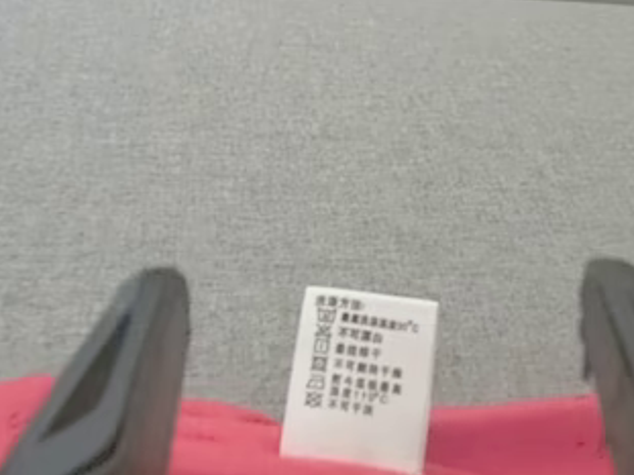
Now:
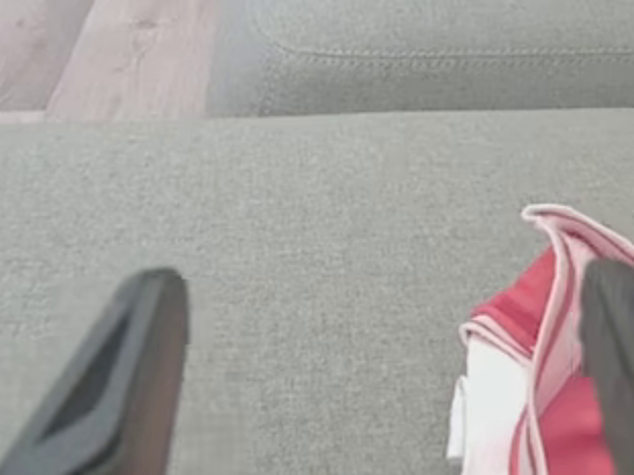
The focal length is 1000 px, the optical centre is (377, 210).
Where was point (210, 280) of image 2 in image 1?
[5, 172]
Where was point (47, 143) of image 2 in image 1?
out of view
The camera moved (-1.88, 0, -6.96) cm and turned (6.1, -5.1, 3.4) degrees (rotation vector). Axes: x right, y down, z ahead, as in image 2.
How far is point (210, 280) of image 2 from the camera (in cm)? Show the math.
Match in image 1: (5, 172)
Lens distortion: small
With the camera's turn undone = (5, 172) rotated by (-6.1, 5.1, -3.4) degrees = (104, 297)
Shift in x = 104 - 210 = -106 px
Pixels from centre = 104 - 377 = -273 px
Depth = (focal length * move right - pixels from centre * move ahead) / shift = (1000 * (-1.88) - (-273) * (-6.96)) / (-106) = (-1880 - 1900.08) / (-106) = -3780.08 / (-106) = 35.7 cm
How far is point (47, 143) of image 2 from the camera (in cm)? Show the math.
Match in image 1: out of view, so can't triangulate
Depth ~ 47.6 cm
